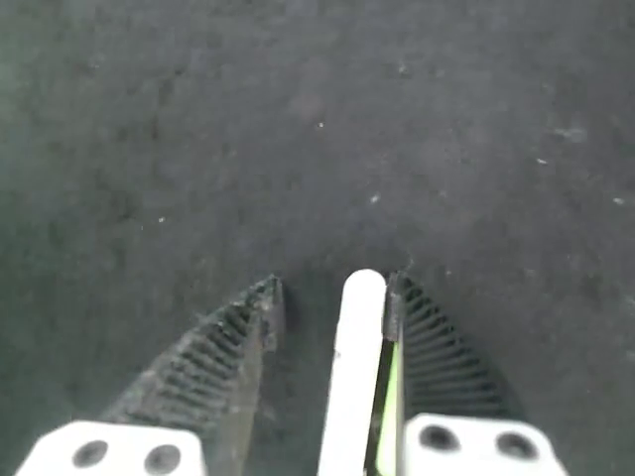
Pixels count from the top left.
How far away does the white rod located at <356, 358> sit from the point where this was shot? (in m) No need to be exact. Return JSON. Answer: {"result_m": 0.13}
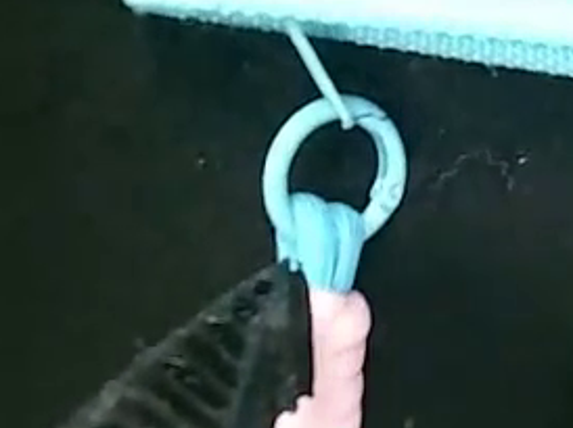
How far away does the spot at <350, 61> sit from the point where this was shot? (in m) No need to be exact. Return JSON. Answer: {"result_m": 0.15}
